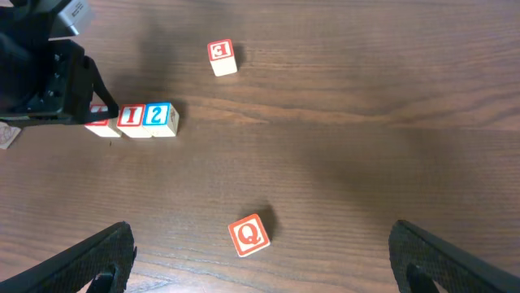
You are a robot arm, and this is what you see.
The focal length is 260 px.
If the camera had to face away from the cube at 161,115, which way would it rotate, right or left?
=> Right.
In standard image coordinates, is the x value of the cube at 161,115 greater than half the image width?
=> No.
